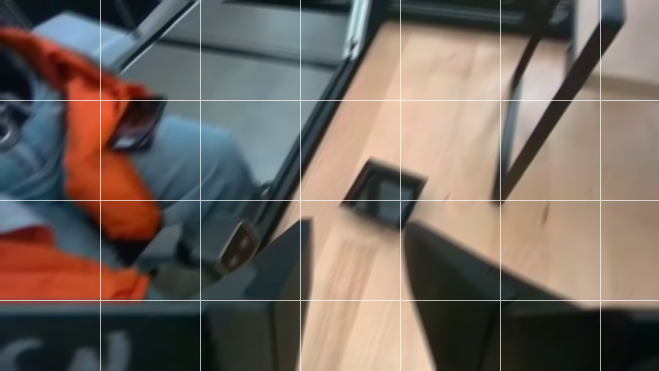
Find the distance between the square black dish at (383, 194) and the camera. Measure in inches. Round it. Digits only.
13

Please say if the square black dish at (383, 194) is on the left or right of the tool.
right

